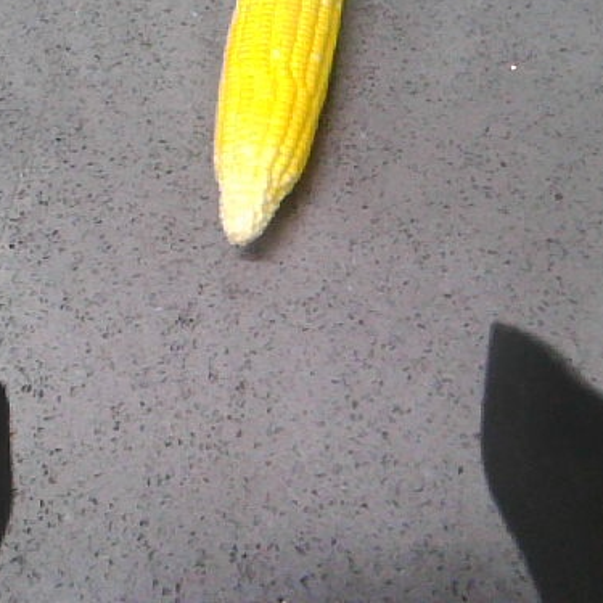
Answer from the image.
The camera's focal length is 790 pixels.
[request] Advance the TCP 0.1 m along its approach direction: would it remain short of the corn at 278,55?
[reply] yep
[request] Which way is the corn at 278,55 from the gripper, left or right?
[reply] right
